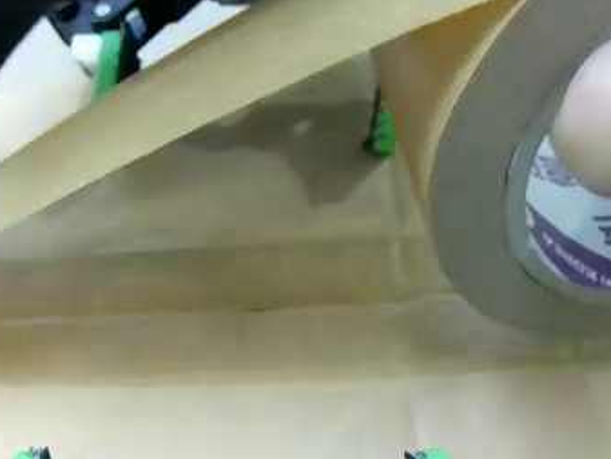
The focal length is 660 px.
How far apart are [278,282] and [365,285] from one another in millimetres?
41

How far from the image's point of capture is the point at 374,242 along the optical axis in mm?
324

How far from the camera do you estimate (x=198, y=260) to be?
0.323 meters

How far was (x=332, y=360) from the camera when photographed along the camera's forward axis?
0.922 feet

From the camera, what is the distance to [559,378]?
267mm

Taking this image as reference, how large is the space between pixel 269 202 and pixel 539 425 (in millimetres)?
176

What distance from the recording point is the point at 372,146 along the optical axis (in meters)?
0.366

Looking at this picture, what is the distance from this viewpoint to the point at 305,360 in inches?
11.09

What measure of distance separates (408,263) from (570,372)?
0.301ft

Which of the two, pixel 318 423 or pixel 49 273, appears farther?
pixel 49 273

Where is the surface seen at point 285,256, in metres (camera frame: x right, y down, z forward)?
(-0.010, 0.013, 0.321)

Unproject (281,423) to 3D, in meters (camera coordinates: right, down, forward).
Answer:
(-0.009, 0.079, 0.262)

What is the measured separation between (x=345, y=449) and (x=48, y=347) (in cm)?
14.9

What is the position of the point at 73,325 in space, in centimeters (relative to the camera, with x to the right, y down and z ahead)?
(-11.2, 4.6, 30.3)

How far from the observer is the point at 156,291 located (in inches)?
12.31

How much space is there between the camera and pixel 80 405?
0.273 metres

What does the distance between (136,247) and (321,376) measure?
4.79 inches

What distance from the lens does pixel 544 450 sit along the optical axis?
0.233 metres

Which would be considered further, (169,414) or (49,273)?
(49,273)

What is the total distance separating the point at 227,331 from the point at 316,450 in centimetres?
7.2
